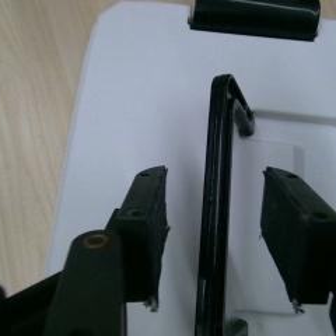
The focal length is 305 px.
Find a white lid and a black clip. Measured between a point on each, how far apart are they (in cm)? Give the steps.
White lid: pixel (119, 119), depth ≈ 15.3 cm
Black clip: pixel (254, 16), depth ≈ 16.0 cm
Difference across the image ≈ 8.9 cm
Depth difference = 16.0 - 15.3 = 0.7 cm
Distance = √(difference across the image² + depth difference²) = √(8.9² + 0.7²) = 8.9 cm
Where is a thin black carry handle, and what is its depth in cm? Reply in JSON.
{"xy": [217, 203], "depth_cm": 10.3}
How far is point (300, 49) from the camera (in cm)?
16.4
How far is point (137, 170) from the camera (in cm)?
14.8
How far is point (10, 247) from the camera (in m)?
0.166
